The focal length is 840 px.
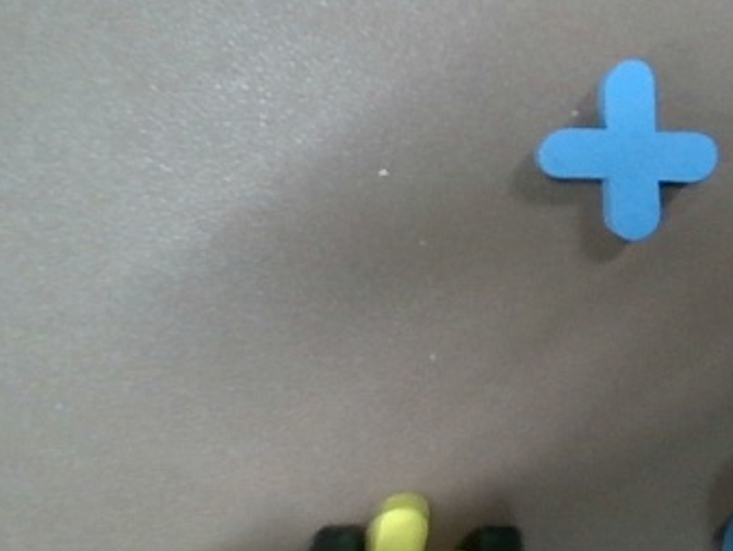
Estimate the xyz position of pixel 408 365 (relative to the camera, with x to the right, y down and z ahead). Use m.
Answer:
(0.008, 0.016, 0.154)

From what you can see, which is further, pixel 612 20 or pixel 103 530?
pixel 103 530

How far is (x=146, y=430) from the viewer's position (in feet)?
0.527

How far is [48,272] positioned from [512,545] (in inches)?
3.81

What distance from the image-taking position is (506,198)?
0.149 metres

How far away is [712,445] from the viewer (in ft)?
0.494

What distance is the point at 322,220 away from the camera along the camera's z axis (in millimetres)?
153

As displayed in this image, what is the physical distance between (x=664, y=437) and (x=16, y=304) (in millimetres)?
121

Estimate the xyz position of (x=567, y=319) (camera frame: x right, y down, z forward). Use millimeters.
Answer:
(37, 8, 151)

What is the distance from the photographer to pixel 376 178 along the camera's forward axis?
0.151 m

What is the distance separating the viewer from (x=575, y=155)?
5.58 inches

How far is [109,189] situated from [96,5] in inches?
1.27

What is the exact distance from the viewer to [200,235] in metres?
0.155

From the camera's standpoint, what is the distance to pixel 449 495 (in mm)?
156

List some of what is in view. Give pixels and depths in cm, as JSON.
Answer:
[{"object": "plus", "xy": [632, 152], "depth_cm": 14.0}]

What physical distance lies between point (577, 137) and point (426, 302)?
1.57 inches

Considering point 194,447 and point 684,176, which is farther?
point 194,447
